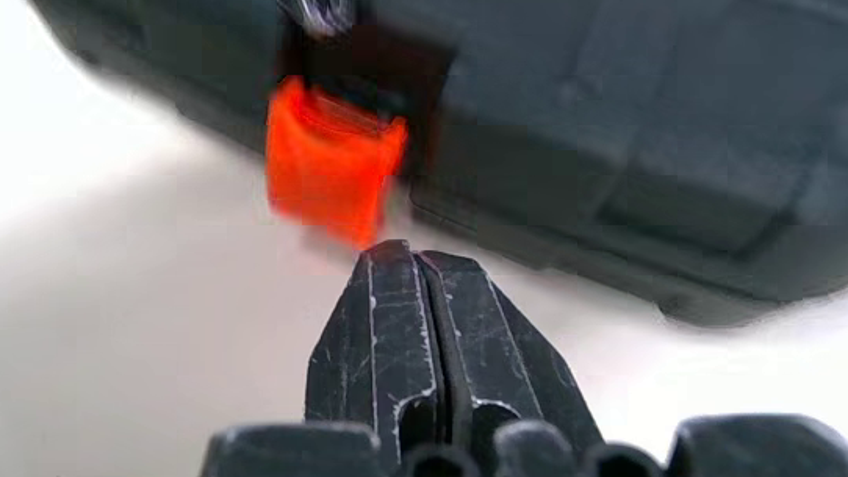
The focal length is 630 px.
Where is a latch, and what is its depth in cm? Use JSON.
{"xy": [332, 160], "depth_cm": 12.8}
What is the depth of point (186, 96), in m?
0.161
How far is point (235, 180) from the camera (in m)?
0.170
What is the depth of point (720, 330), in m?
0.151
